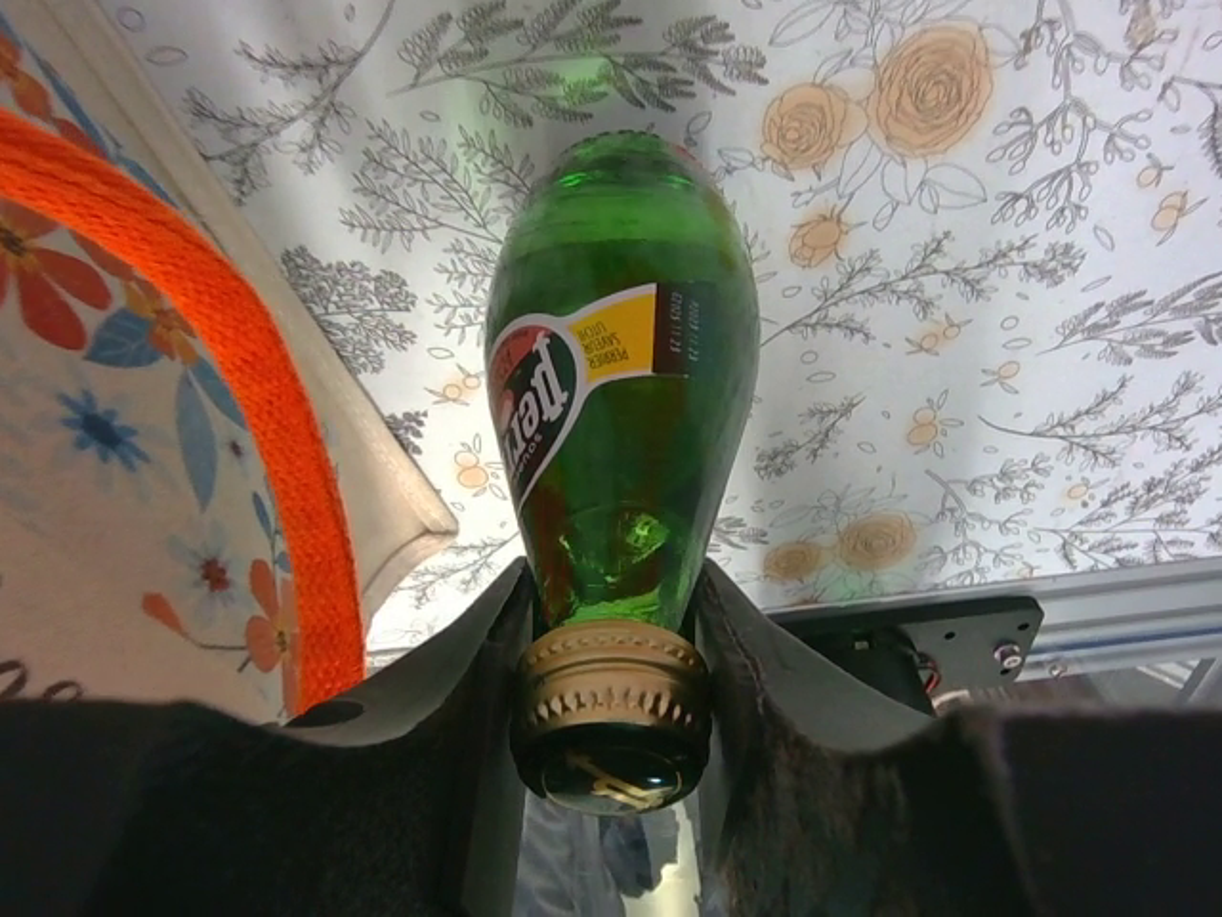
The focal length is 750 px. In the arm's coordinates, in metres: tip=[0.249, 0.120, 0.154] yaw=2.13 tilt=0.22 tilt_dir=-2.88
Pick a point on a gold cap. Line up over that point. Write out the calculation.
Gold cap: at (613, 721)
Going straight down, the gripper lands at: (614, 560)
Offset right in the image ≈ -0.002 m
Offset up in the image ≈ 0.015 m, ignoring height (the point only appears below the landing spot because of the viewpoint)
Image right, in the arm's axes = (cos(yaw), sin(yaw)) = (cos(2.13), sin(2.13)) = (-0.531, 0.848)
Image up, in the arm's axes = (-sin(yaw), cos(yaw)) = (-0.848, -0.531)
Move = offset right × image right + offset up × image up = -0.002 × (-0.531, 0.848) + 0.015 × (-0.848, -0.531) = (-0.012, -0.010) m
New position = tip + move = (0.249, 0.120) + (-0.012, -0.010) = (0.237, 0.110) m
Distance to move = √((-0.012)² + (-0.010)²) = 0.016 m
Lined up before the move (within 0.02 m)? 0.016 < 0.02, so yes
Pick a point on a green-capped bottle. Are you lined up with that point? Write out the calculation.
Green-capped bottle: at (621, 354)
Going straight down, the gripper lands at: (614, 560)
Offset right in the image ≈ 0.003 m
Offset up in the image ≈ 0.038 m
Image right, in the arm's axes = (cos(yaw), sin(yaw)) = (cos(2.13), sin(2.13)) = (-0.531, 0.848)
Image up, in the arm's axes = (-sin(yaw), cos(yaw)) = (-0.848, -0.531)
Move = offset right × image right + offset up × image up = 0.003 × (-0.531, 0.848) + 0.038 × (-0.848, -0.531) = (-0.034, -0.018) m
New position = tip + move = (0.249, 0.120) + (-0.034, -0.018) = (0.215, 0.102) m
Distance to move = √((-0.034)² + (-0.018)²) = 0.038 m
Lined up (within 0.02 m)? 0.038 ≥ 0.02, so no
